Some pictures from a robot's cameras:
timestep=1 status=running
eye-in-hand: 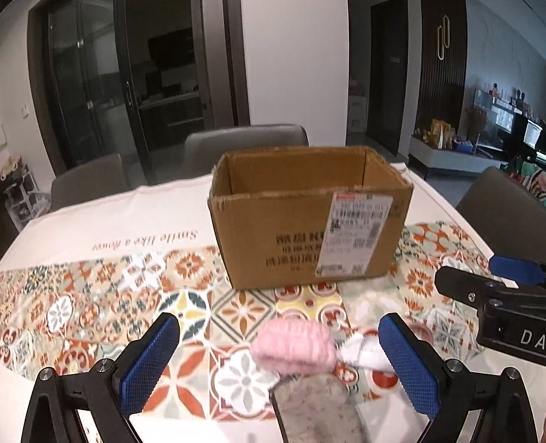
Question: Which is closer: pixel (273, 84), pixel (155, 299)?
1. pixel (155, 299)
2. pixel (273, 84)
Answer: 1.

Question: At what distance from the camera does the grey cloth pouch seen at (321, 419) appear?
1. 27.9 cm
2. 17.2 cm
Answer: 2.

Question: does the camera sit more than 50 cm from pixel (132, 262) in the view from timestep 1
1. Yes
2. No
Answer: 2.

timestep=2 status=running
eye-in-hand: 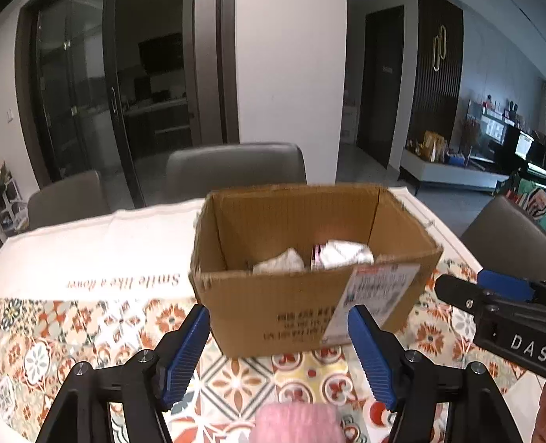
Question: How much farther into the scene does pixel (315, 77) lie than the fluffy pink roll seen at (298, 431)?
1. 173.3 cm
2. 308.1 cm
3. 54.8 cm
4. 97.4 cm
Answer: 4.

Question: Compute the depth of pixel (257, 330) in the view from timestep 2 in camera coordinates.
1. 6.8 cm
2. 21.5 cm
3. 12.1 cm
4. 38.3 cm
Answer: 2.

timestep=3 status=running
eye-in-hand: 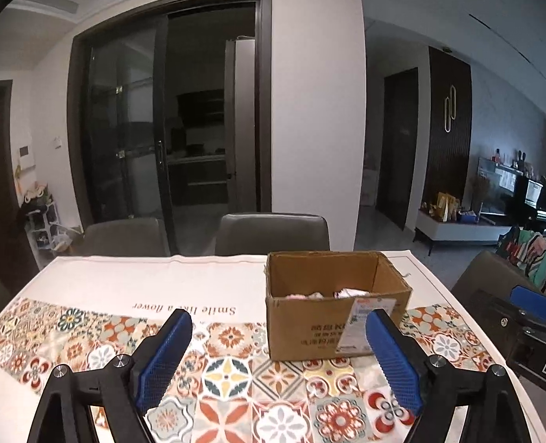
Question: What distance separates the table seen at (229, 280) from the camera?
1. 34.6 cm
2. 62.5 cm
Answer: 2.

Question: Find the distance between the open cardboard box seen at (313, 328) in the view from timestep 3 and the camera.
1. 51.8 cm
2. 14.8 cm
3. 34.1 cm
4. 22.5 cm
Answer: 3.

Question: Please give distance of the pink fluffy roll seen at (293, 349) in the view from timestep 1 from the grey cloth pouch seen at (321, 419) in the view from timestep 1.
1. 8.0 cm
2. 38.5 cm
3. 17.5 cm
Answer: 1.

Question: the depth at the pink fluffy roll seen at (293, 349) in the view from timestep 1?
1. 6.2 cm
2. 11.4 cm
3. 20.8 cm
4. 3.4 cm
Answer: 3.

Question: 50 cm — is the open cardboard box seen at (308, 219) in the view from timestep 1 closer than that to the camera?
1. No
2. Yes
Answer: 2.

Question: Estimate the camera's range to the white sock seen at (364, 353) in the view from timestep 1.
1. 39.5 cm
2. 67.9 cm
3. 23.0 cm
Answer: 3.

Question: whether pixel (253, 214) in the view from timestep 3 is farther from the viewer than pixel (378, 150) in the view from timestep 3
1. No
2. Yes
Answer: 1.

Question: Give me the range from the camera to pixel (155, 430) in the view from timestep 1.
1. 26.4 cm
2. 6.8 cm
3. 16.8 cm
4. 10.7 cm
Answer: 3.

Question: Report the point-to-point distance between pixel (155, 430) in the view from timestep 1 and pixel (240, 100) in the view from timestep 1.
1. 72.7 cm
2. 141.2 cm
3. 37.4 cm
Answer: 2.

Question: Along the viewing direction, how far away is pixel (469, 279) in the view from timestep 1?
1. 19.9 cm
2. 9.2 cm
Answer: 2.

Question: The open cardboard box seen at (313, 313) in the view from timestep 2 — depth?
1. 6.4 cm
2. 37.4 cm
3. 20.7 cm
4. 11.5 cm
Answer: 3.

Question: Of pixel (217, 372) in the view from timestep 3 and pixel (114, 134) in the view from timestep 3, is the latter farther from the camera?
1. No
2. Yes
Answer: 2.

